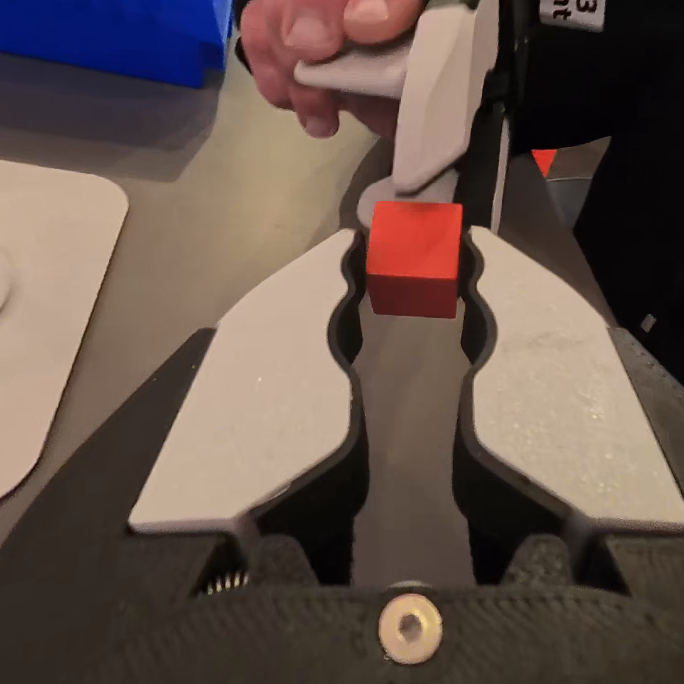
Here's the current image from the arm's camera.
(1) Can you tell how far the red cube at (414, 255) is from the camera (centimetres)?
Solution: The estimated depth of the red cube at (414, 255) from the camera is 13.1 cm.
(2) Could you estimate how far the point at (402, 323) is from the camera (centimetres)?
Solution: From where the picture was taken, the point at (402, 323) is about 36.8 cm away.
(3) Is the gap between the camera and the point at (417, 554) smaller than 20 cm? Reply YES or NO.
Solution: NO
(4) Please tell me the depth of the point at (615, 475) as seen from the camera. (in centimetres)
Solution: The point at (615, 475) lies at roughly 6.6 cm from the camera.
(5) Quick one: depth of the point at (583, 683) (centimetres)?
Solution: In this image, the depth of the point at (583, 683) is roughly 4.7 cm.
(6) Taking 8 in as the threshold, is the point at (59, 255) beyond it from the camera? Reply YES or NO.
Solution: YES
